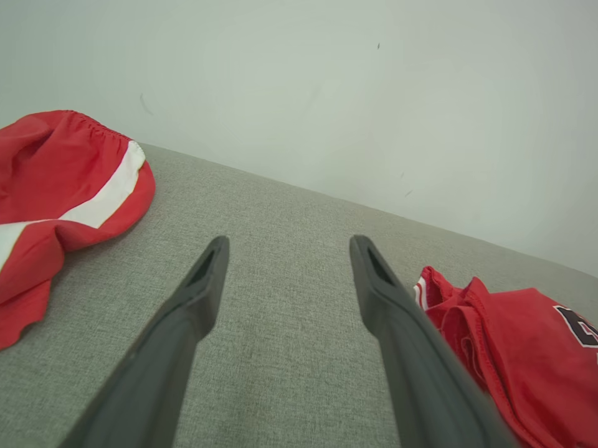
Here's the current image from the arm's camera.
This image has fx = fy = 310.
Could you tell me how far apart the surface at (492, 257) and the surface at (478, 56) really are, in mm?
About 361 millimetres
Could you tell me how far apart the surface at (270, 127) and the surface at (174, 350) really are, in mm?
About 563 millimetres
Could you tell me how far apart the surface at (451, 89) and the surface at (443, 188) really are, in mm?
About 198 millimetres
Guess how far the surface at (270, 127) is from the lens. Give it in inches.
About 23.0 inches
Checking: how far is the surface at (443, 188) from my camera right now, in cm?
About 65.8 centimetres
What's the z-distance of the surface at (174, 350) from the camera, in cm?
About 6.6 centimetres
